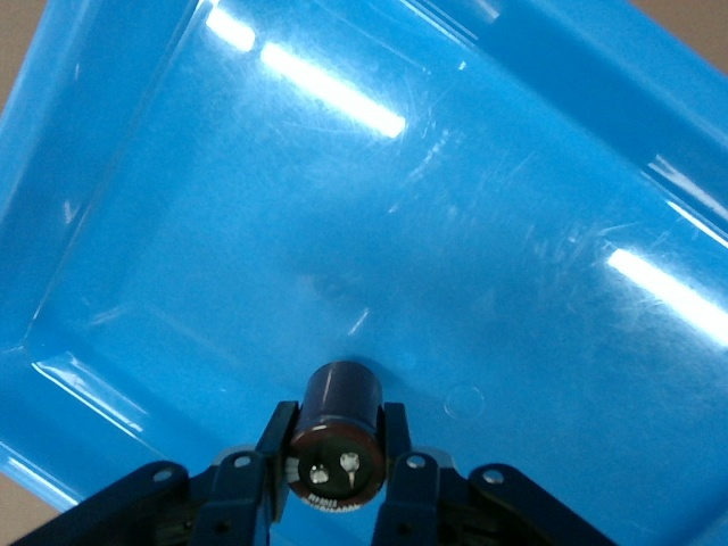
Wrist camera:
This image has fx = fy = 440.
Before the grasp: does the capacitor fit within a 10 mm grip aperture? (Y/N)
N.
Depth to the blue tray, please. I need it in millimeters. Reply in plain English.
The range from the camera to the blue tray is 179 mm.
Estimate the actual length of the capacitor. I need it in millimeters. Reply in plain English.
The overall length of the capacitor works out to 51 mm.
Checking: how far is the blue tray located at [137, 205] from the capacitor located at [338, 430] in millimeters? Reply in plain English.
The capacitor lies at a distance from the blue tray of about 125 mm.
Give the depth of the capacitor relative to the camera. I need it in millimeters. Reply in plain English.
The camera sees the capacitor at a depth of 127 mm.
